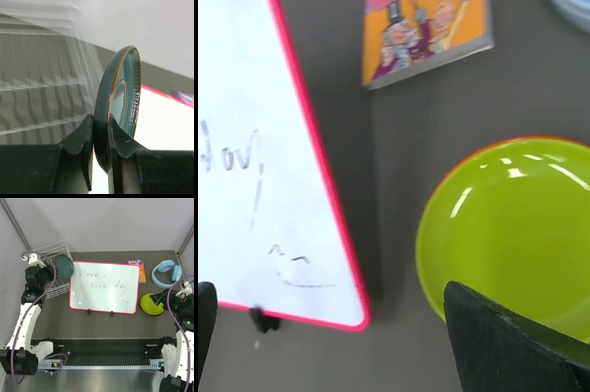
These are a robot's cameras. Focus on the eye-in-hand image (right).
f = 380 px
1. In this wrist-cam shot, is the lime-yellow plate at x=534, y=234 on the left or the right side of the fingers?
right
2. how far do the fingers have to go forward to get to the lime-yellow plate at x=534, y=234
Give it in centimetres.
9.4
